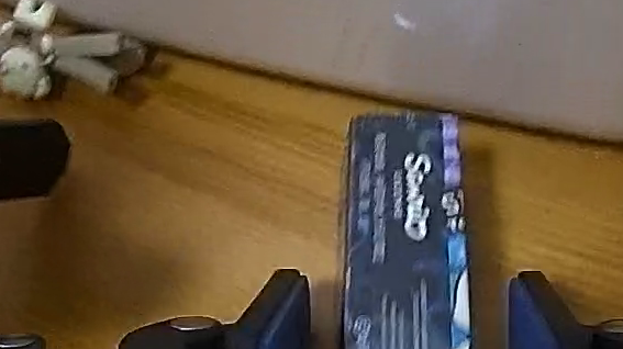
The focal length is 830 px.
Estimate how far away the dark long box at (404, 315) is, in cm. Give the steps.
Physical size ≈ 2.1 cm
Opposite edges: (340, 315), (469, 315)
Size in the image = 469 − 340 = 129 px
Distance = focal length × physical size ÷ size in the image = 830 × 2.1 ÷ 129 = 13.5 cm
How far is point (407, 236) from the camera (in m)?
0.143
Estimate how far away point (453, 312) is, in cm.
13.2
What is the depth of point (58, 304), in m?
0.172
